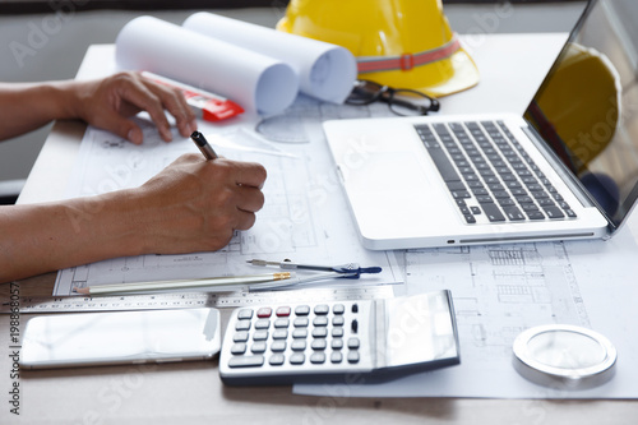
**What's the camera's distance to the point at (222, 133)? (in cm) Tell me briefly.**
The camera is 122.5 centimeters from the point at (222, 133).

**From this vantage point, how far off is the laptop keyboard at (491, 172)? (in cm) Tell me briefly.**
It's about 107.3 centimeters away.

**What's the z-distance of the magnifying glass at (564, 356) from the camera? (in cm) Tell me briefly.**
The depth is 84.6 centimeters.

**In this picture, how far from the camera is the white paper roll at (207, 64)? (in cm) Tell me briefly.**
129.8 centimeters, roughly.

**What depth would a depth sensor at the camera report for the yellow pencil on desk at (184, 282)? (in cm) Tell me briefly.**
It's 94.1 centimeters away.

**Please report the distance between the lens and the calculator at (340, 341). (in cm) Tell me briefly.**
It's roughly 84.6 centimeters from the lens.

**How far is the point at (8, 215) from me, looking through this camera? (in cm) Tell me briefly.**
About 97.4 centimeters.

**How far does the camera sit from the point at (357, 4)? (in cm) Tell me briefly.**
I'd estimate 131.4 centimeters.

